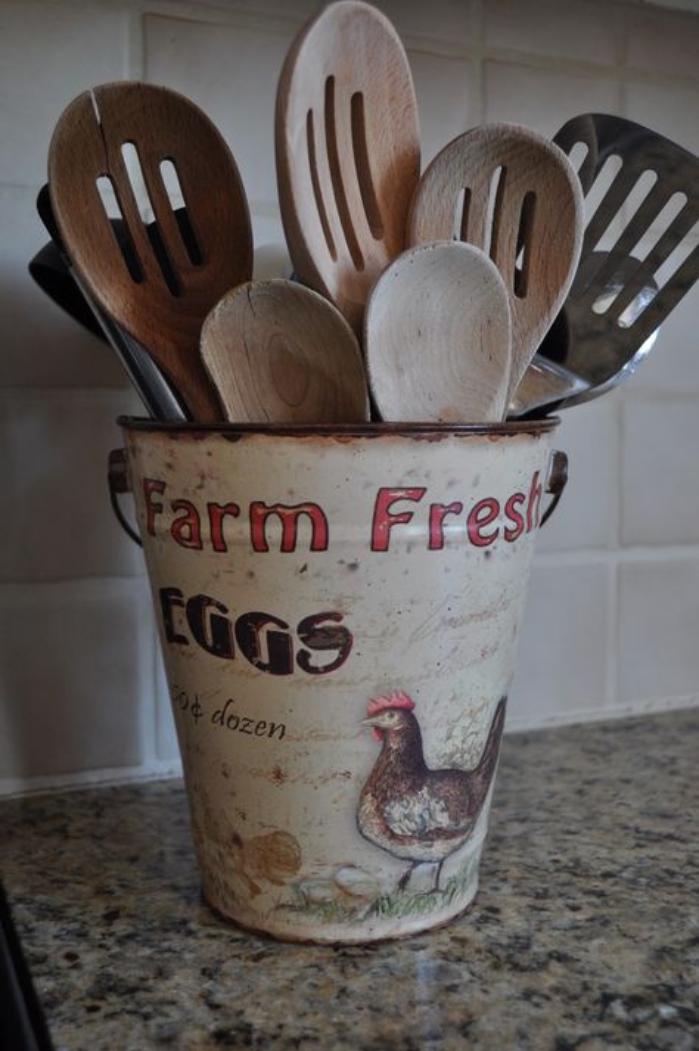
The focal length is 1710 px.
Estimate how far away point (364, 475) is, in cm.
56.1
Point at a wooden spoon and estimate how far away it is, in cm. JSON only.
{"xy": [176, 242], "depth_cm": 63.4}
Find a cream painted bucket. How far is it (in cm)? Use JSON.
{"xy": [336, 653], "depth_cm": 57.6}
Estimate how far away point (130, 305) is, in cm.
61.7
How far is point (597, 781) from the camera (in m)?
0.779
